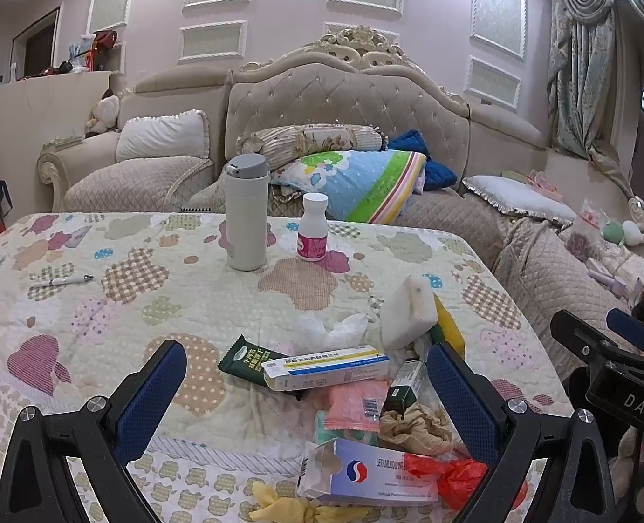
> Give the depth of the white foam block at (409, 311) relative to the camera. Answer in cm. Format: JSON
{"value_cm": 28.6}
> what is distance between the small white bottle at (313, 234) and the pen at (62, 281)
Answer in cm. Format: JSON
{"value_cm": 44.8}
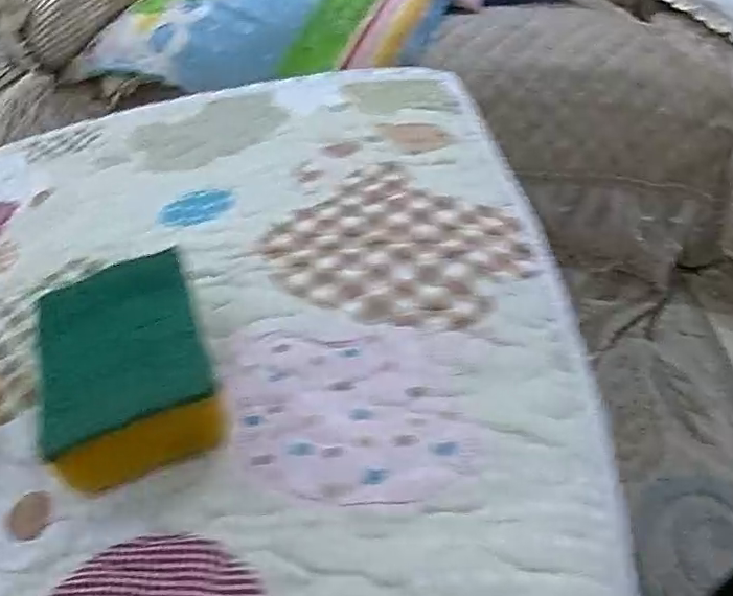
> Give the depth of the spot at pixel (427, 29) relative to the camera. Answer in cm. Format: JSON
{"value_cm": 94.6}
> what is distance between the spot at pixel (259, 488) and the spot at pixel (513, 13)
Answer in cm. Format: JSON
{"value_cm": 103.0}
